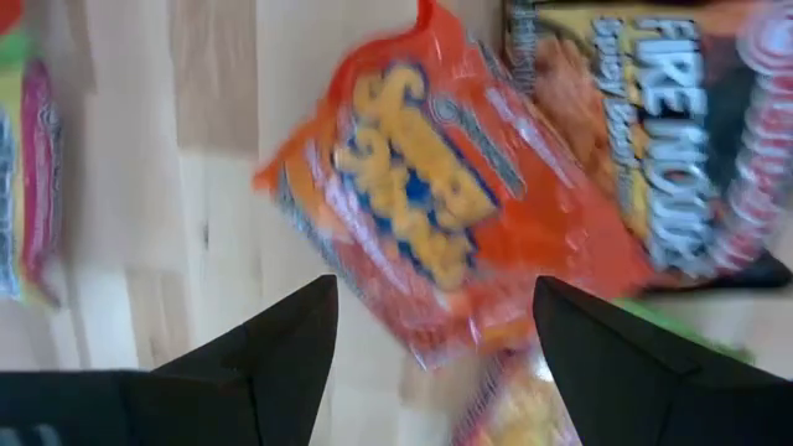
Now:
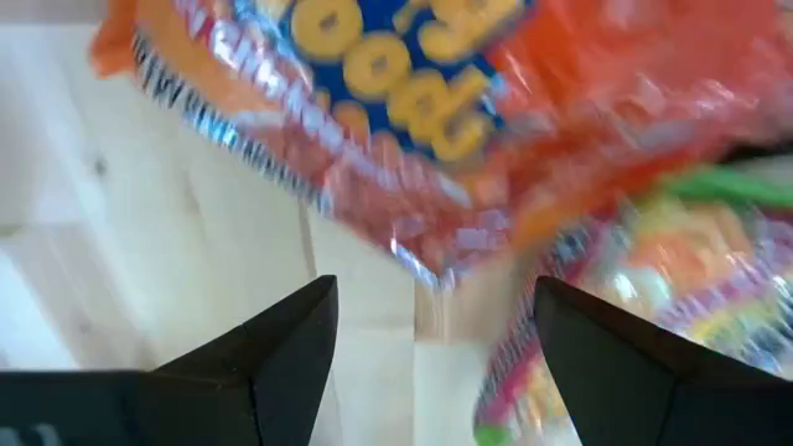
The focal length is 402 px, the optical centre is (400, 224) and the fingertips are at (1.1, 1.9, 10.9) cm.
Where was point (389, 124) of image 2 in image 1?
[411, 257]
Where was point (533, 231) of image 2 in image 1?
[488, 339]
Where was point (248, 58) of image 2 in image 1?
[343, 207]
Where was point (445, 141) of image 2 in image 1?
[441, 274]
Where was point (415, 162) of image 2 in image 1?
[422, 283]
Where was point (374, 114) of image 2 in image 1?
[403, 249]
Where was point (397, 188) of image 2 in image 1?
[409, 296]
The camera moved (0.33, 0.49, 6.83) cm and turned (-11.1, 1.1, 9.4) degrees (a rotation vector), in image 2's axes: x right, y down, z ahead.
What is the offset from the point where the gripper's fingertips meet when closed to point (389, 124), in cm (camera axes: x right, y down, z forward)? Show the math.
Match in image 1: (411, 257)
Lens distortion: small
Corrected for the turn = (411, 257) rotated by (11.1, -1.1, -9.4) degrees = (402, 178)
Disparity in y = 178 - 124 = 54 px
Pixels from centre = 178 - 224 = -46 px
Depth = (focal length × move down - pixels from centre × move ahead) / disparity = (402 × 0.49 - (-46) × 6.83) / 54 = (196.98 - (-314.18)) / 54 = 511.16 / 54 = 9.5 cm
Right of the camera = (x - centre x) × depth / focal length = (389 - 400) × 9.5 / 402 = -0.3 cm
Down from the camera = (y - centre y) × depth / focal length = (124 - 224) × 9.5 / 402 = -2.4 cm
Offset = (right, down, depth) - fingertips = (-0.3, -2.4, 9.5) - (1.1, 1.9, 10.9) = (-1.4, -4.3, -1.4) cm
Is that point where the fingertips would close? no
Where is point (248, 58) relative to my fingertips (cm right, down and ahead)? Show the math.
Match in image 1: (343, 207)
Lens distortion: small
Corrected for the turn = (343, 207) rotated by (11.1, -1.1, -9.4) degrees = (325, 138)
Disparity in y = 138 - 58 = 80 px
Pixels from centre = 138 - 224 = -86 px
Depth = (focal length × move down - pixels from centre × move ahead) / disparity = (402 × 0.49 - (-86) × 6.83) / 80 = (196.98 - (-587.38)) / 80 = 784.36 / 80 = 9.8 cm
Right of the camera = (x - centre x) × depth / focal length = (248 - 400) × 9.8 / 402 = -3.7 cm
Down from the camera = (y - centre y) × depth / focal length = (58 - 224) × 9.8 / 402 = -4.0 cm
Offset = (right, down, depth) - fingertips = (-3.7, -4.0, 9.8) - (1.1, 1.9, 10.9) = (-4.8, -5.9, -1.1) cm
Is that point where the fingertips would close? no
